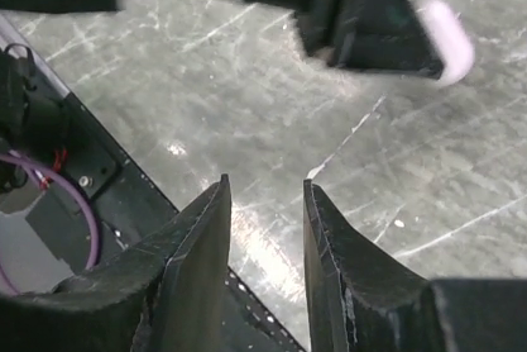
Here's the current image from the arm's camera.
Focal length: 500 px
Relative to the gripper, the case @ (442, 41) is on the right.
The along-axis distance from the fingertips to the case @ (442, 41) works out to 17.4 cm.
